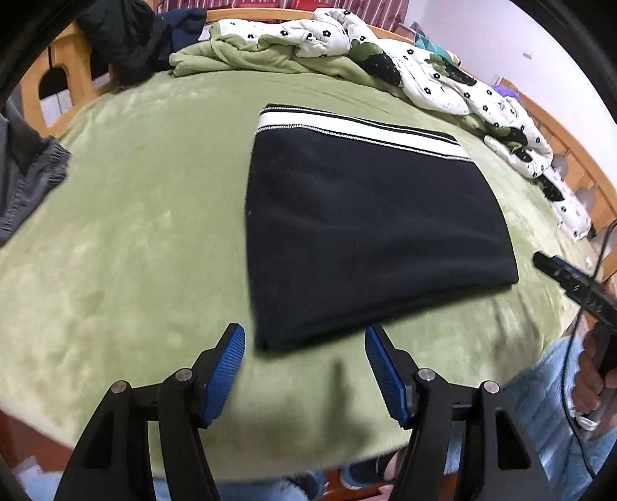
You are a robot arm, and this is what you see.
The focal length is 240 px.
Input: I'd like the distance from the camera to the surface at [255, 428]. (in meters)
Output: Close to 0.122 meters.
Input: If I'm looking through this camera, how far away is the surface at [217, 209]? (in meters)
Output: About 0.207 meters.
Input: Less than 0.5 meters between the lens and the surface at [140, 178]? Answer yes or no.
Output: Yes
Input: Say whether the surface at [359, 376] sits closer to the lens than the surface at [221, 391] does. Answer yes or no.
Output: No
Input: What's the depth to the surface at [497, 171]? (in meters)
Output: 0.469 meters.
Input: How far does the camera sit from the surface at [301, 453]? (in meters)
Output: 0.117 meters or so.
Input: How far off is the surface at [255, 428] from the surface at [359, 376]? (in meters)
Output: I get 0.079 meters.
